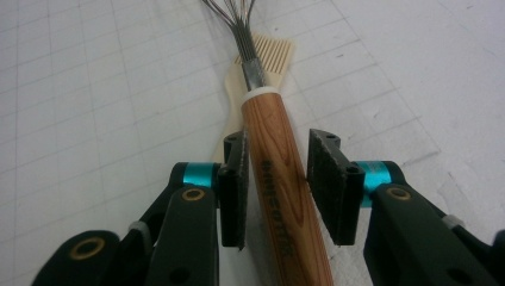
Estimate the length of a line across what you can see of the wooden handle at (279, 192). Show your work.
True size ≈ 1.8 cm
Opposite edges: (260, 198), (307, 186)
Size in pixels = √((307 − 260)² + (198 − 186)²) = 49 px
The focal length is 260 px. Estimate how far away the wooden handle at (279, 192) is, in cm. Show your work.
Depth = focal length × true size / size in pixels = 260 × 1.8 / 49 = 9.6 cm
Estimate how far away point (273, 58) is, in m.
0.149
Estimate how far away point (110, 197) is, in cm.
13.3
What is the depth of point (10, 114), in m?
0.160
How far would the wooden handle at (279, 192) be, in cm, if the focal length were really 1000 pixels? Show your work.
Depth = focal length × true size / size in pixels = 1000 × 1.8 / 49 = 36.7 cm
